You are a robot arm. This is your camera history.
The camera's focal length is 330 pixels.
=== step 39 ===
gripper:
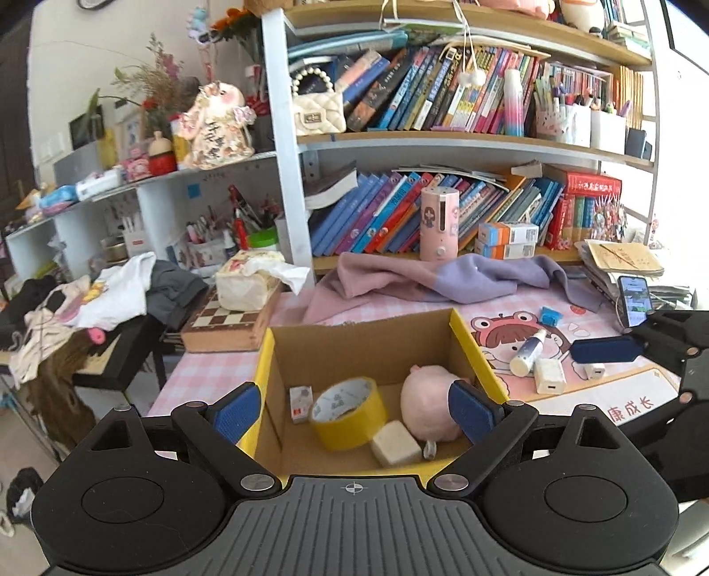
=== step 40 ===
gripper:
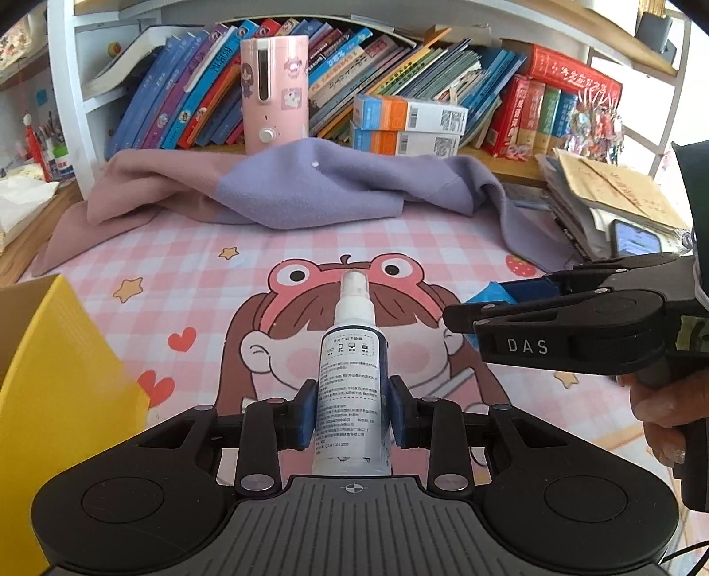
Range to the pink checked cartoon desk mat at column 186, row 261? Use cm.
29.5 cm
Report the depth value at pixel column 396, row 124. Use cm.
36.4 cm
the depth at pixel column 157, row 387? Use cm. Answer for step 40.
20.1 cm
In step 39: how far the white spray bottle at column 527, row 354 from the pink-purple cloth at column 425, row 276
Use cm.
24.8 cm
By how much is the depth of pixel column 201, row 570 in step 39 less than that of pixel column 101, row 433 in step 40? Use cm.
9.0 cm
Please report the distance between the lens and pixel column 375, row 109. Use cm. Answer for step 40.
34.5 cm
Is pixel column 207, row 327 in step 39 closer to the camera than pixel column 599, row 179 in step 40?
No
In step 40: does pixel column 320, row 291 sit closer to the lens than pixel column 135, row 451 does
No
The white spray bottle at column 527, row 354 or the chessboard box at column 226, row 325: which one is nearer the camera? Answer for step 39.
The white spray bottle
